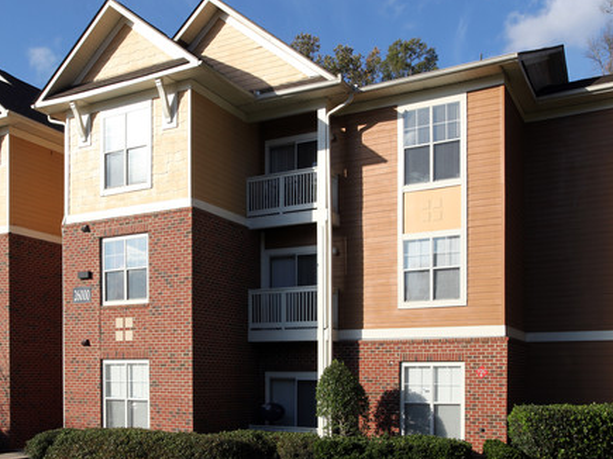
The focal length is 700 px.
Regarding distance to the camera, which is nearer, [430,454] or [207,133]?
[430,454]

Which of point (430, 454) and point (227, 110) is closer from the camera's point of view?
point (430, 454)

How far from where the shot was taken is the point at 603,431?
12500mm

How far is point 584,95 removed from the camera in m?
16.4

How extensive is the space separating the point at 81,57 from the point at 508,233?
1108 cm

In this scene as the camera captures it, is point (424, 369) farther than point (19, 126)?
No

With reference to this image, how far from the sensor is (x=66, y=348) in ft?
54.5

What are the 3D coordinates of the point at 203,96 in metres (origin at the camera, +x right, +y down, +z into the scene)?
(-2.38, -3.07, 16.03)

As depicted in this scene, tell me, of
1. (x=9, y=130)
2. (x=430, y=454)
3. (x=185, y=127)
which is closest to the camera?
(x=430, y=454)

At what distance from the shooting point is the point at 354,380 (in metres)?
14.9

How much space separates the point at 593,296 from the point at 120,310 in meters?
10.8

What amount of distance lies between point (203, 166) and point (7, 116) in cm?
614

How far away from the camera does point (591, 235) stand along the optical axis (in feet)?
53.4

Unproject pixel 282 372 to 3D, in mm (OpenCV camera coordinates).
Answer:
(-591, 3510, 16946)

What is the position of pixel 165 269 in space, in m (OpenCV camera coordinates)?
(-3.16, 0.90, 15.40)

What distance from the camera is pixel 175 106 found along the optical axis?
1573 centimetres

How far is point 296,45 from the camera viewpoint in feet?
127

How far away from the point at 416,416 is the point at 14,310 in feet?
35.1

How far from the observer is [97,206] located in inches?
656

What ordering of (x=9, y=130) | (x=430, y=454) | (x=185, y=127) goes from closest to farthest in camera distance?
(x=430, y=454), (x=185, y=127), (x=9, y=130)

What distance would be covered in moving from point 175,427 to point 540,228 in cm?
962

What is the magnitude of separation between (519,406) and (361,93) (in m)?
7.61

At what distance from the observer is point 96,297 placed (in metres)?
16.3
